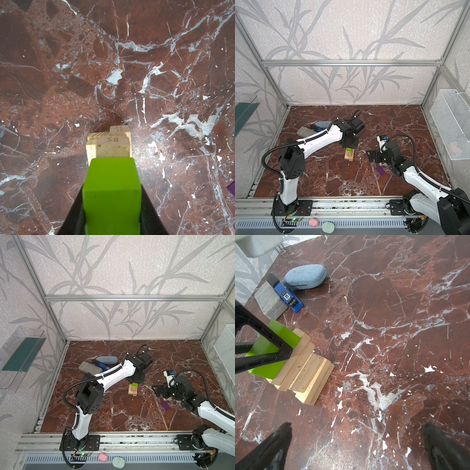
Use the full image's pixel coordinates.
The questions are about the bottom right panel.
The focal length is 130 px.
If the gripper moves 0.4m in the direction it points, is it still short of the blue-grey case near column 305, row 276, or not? no
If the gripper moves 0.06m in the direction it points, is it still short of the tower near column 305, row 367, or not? yes
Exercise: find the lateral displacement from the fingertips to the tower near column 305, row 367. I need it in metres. left: 0.074m
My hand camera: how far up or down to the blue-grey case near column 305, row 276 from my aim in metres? up: 0.099m
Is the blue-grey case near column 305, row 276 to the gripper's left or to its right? left
